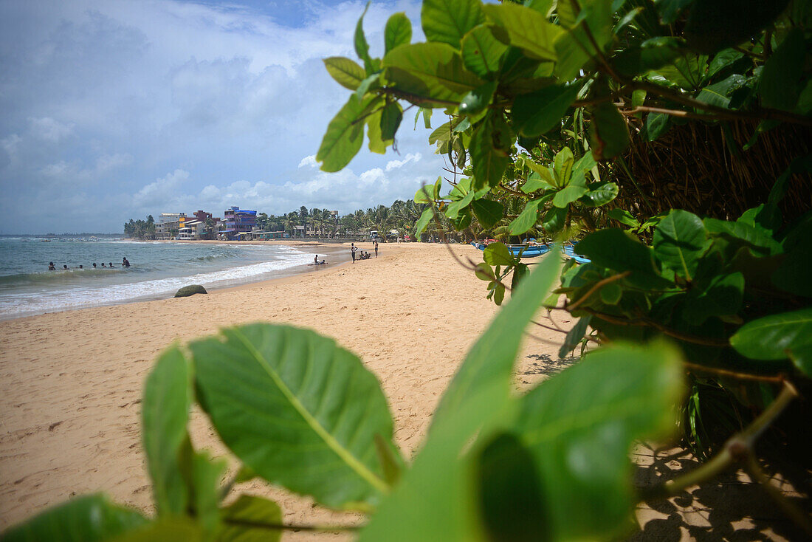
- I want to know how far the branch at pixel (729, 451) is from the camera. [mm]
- 555 millimeters
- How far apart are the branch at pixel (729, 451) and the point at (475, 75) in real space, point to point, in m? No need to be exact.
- 0.65 meters
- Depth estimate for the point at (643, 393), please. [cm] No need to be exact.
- 53 centimeters
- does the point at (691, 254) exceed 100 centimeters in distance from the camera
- nope
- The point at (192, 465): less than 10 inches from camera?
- nope
